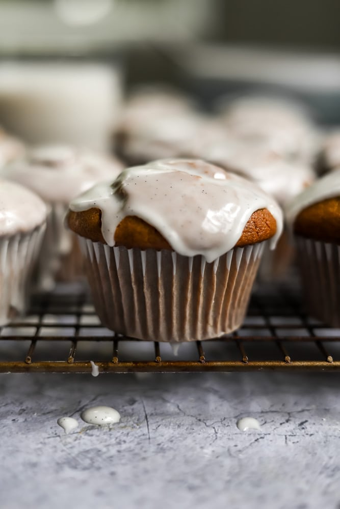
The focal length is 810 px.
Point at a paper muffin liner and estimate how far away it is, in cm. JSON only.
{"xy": [171, 290], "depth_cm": 29.1}
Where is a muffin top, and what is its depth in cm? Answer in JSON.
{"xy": [177, 209], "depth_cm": 27.5}
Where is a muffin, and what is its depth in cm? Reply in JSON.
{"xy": [173, 248], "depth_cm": 27.4}
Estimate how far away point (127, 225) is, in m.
0.279
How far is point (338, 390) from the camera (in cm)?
29.3
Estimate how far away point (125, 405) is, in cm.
28.2
